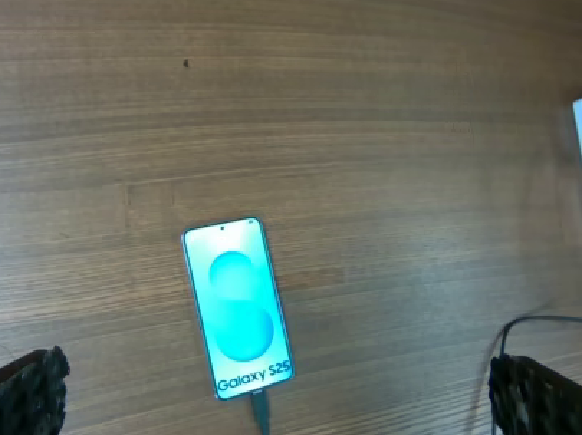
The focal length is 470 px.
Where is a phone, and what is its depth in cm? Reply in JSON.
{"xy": [230, 267], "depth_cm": 39.9}
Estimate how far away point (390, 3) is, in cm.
50.2
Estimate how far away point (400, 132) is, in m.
0.483
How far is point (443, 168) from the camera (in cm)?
49.5
